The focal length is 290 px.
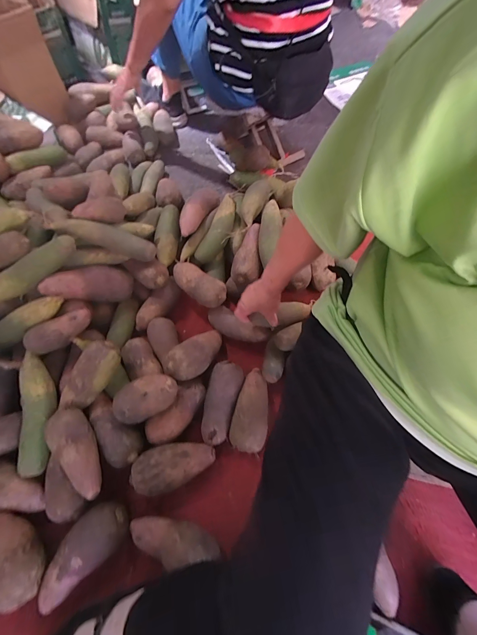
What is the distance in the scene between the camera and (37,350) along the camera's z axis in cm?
59.9

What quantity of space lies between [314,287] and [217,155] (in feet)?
2.188

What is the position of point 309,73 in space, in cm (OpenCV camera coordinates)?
(19.4, -66.9, 78.9)

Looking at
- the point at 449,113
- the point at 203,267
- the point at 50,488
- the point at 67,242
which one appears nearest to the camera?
the point at 449,113

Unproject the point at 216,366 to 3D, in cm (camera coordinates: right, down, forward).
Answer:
(-4.9, 10.9, 64.2)

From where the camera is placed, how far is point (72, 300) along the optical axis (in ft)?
2.139

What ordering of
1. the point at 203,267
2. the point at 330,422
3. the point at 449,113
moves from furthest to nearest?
the point at 203,267
the point at 330,422
the point at 449,113

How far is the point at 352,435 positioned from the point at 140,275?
1.898 ft

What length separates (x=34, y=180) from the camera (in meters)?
0.863

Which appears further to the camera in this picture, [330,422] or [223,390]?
[223,390]

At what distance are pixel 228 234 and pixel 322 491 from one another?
59.8 centimetres

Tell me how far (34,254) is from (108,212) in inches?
7.26

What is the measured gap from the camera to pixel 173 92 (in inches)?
43.02

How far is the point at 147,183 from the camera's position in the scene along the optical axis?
0.940 meters

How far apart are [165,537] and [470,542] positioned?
0.563 meters

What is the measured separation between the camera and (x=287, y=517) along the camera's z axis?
0.938 feet

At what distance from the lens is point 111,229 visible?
67.5 centimetres

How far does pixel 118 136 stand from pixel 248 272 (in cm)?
88.2

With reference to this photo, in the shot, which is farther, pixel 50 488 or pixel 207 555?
pixel 50 488

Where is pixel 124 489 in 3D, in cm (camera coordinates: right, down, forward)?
(-22.5, 34.1, 56.9)

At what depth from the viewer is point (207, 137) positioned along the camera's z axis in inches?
43.82

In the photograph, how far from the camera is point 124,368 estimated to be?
0.638 metres

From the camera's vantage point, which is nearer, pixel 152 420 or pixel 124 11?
pixel 152 420
